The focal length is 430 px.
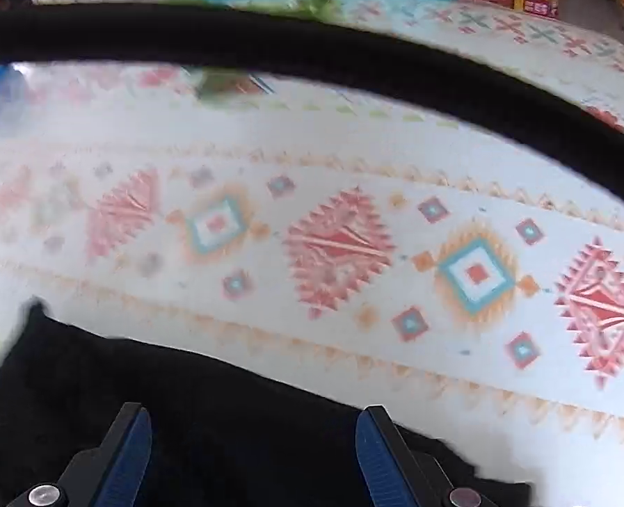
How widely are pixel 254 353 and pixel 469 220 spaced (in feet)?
0.582

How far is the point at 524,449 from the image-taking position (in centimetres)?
20.2

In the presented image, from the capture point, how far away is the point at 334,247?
296 mm

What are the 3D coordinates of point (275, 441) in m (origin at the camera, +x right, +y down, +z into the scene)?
(-0.018, 0.097, 0.207)

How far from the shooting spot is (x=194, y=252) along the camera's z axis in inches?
12.23

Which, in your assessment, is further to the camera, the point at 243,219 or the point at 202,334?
the point at 243,219

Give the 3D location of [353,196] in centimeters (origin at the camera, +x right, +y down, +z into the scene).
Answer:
(3.1, -4.3, 32.1)

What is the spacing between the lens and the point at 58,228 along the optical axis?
35.4 cm

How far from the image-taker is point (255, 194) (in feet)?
1.102

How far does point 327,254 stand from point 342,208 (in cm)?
4.2

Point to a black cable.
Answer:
(258, 30)

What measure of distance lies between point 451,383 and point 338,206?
0.151 metres

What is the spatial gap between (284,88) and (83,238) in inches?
9.75

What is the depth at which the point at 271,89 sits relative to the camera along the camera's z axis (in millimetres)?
422

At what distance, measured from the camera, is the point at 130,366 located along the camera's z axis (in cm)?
22.8

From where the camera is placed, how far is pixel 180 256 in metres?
0.311

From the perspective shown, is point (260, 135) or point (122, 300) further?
point (260, 135)
